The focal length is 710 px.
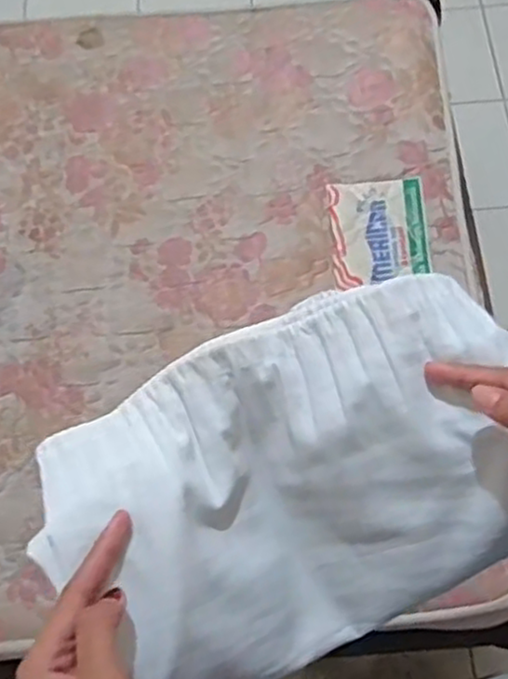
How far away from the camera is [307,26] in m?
1.172

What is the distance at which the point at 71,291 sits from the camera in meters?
1.043

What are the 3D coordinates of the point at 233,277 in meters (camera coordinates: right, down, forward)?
(-0.030, -0.090, 1.031)

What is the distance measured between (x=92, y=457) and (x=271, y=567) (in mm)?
123

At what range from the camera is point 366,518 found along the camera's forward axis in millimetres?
423

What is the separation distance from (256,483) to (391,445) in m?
0.088

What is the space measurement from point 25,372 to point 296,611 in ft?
2.235

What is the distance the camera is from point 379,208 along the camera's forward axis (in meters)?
1.043

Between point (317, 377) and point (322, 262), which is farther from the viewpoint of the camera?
point (322, 262)

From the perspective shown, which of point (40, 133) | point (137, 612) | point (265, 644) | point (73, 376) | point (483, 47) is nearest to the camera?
point (137, 612)

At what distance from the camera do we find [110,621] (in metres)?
0.340

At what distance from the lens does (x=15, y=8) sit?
189.2cm

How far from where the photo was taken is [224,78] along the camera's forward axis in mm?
1160

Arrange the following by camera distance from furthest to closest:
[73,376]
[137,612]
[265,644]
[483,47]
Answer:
[483,47], [73,376], [265,644], [137,612]

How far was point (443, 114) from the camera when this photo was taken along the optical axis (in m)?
1.092

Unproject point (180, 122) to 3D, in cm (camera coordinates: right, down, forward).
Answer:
(-11.5, -34.3, 113.0)

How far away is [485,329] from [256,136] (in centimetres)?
78.0

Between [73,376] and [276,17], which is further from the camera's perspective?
[276,17]

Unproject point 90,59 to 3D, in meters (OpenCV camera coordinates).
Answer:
(-0.267, -0.458, 1.172)

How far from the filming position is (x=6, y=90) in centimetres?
117.2

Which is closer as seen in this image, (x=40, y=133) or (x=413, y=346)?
(x=413, y=346)

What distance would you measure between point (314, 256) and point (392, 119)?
10.30 inches

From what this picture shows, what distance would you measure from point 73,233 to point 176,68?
1.098 ft
